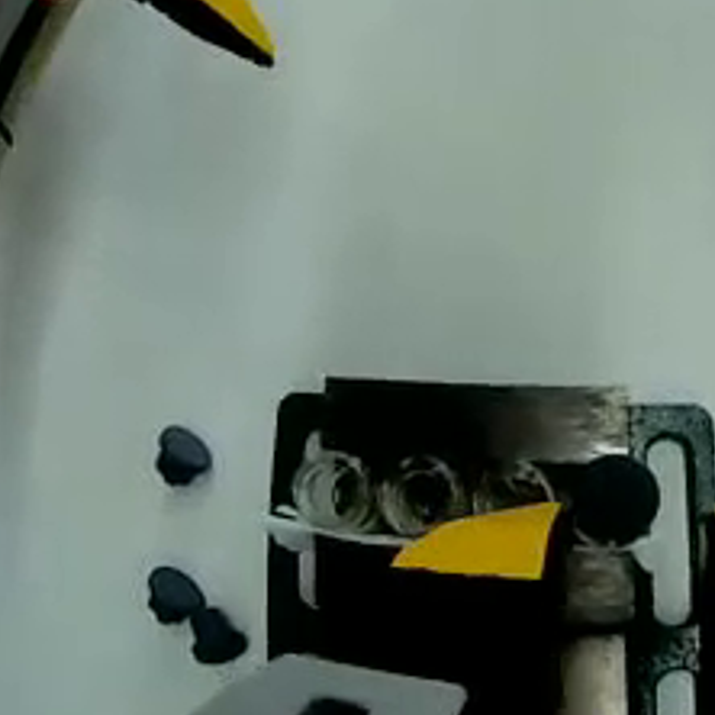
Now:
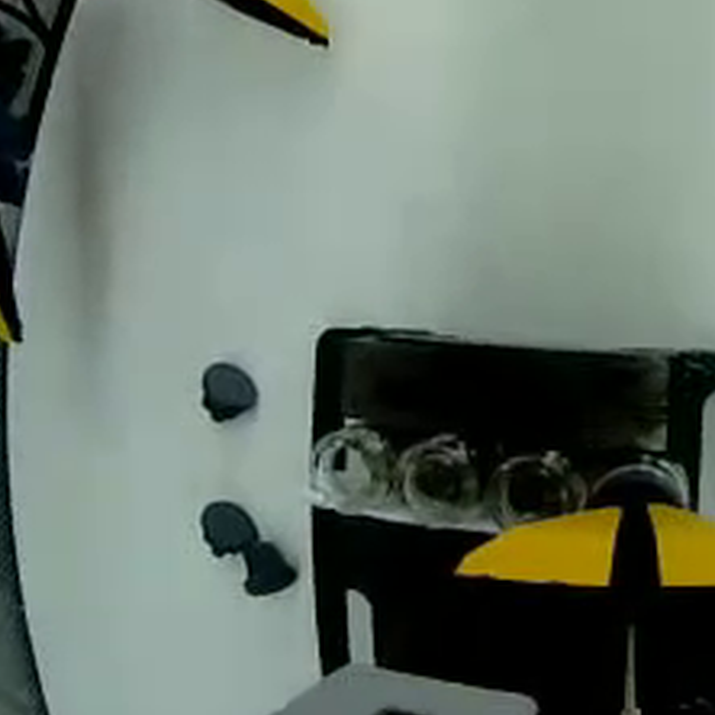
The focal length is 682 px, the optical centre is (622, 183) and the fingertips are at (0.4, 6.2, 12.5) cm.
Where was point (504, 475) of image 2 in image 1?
[481, 487]
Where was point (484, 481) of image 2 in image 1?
[469, 494]
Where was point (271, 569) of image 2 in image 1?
[219, 633]
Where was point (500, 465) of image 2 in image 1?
[480, 481]
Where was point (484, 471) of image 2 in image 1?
[468, 487]
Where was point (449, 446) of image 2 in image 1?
[429, 463]
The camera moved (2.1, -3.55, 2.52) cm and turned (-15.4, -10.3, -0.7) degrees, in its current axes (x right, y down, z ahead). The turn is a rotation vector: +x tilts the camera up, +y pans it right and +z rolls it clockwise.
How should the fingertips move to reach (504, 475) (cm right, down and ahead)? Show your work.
In image 1: (481, 487)
Lens distortion: significant, but it mostly cancels in the depth
Corrected for the turn = (481, 487) rotated by (15.4, 10.3, 0.7) degrees = (610, 282)
Parallax in y = 282 - 475 = -193 px
Pixels from centre = 282 - 183 = 99 px
Depth = (focal length · move down - pixels from centre · move ahead) / parallax = (682 · (-3.55) - 99 · 2.52) / (-193) = (-2421.1 - 249.48) / (-193) = -2670.58 / (-193) = 13.8 cm
Right of the camera ≈ -2.6 cm
Down from the camera ≈ 6.4 cm
From the fingertips = (right, down, depth) - fingertips = (-2.6, 6.4, 13.8) - (0.4, 6.2, 12.5) = (-3.0, 0.2, 1.3) cm
Between the fingers? maybe
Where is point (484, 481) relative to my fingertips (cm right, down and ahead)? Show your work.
In image 1: (469, 494)
Lens distortion: significant, but it mostly cancels in the depth
Corrected for the turn = (469, 494) rotated by (15.4, 10.3, 0.7) degrees = (599, 287)
Parallax in y = 287 - 481 = -194 px
Pixels from centre = 287 - 183 = 104 px
Depth = (focal length · move down - pixels from centre · move ahead) / parallax = (682 · (-3.55) - 104 · 2.52) / (-194) = (-2421.1 - 262.08) / (-194) = -2683.18 / (-194) = 13.8 cm
Right of the camera ≈ -3.0 cm
Down from the camera ≈ 6.6 cm
From the fingertips = (right, down, depth) - fingertips = (-3.0, 6.6, 13.8) - (0.4, 6.2, 12.5) = (-3.4, 0.4, 1.3) cm
Between the fingers? maybe
